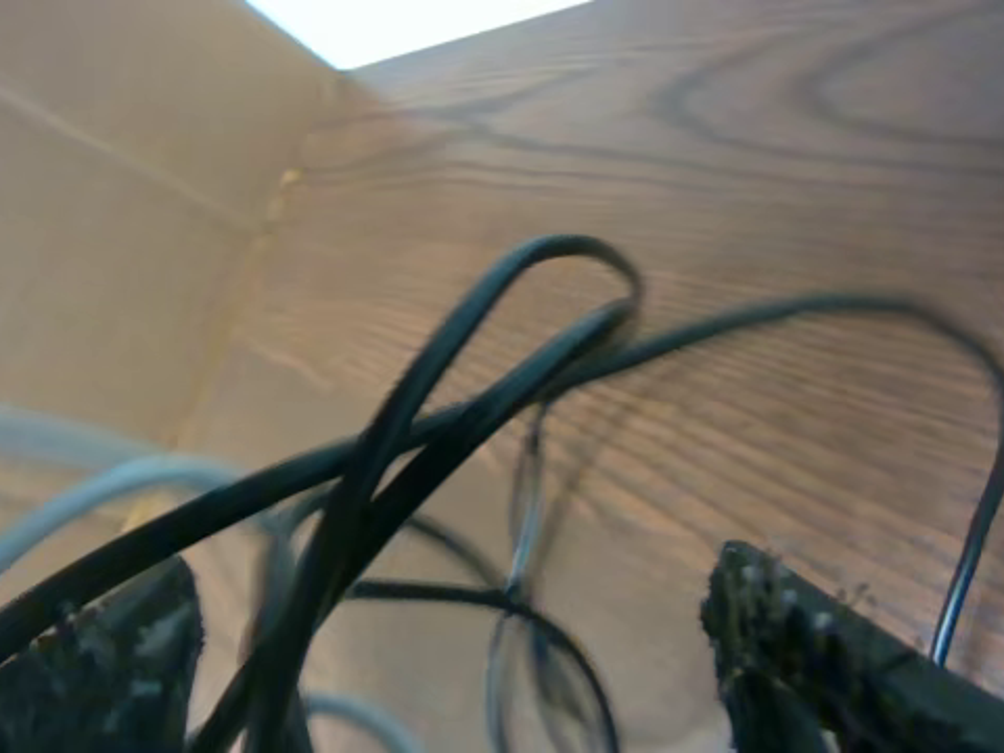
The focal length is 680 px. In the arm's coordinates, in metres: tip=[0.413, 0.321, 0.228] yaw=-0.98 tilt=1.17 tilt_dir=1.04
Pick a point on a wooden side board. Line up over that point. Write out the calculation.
Wooden side board: at (806, 145)
Spot straight below the gripper: (915, 725)
Offset right in the image ≈ 0.036 m (as if seen from straight overhead; perspective puts the point's pixel left of the landing spot)
Offset up in the image ≈ 0.259 m
Image right, in the arm's axes = (cos(yaw), sin(yaw)) = (cos(-0.98), sin(-0.98)) = (0.557, -0.830)
Image up, in the arm's axes = (-sin(yaw), cos(yaw)) = (0.830, 0.557)
Move = offset right · image right + offset up · image up = 0.036 · (0.557, -0.830) + 0.259 · (0.830, 0.557) = (0.235, 0.114) m
Target = tip + move = (0.413, 0.321) + (0.235, 0.114) = (0.648, 0.435) m
Distance to move = √(0.235² + 0.114²) = 0.261 m
Lined up to begin with (within 0.02 m)? 0.261 ≥ 0.02, so no
